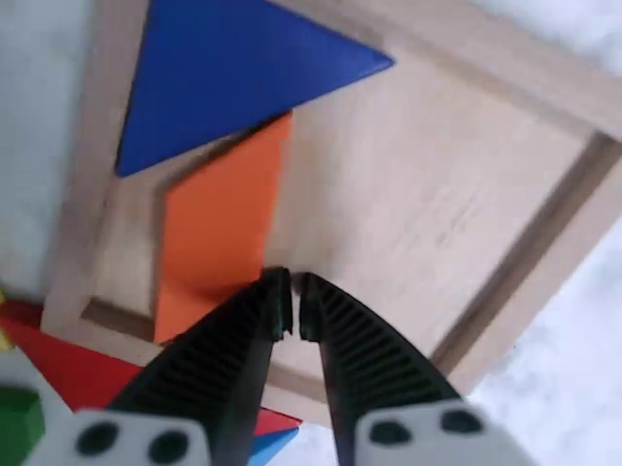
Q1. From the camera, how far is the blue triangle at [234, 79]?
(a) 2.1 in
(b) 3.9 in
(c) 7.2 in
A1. b

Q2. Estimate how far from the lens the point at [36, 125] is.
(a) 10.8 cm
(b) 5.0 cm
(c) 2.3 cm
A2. a

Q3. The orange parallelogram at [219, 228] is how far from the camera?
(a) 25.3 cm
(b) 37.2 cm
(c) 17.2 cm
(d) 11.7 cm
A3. d

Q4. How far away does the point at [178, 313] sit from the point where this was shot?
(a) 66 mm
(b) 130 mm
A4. b

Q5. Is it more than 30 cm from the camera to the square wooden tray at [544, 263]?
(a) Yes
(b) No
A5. b

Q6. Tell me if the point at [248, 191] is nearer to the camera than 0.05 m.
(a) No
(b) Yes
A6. a

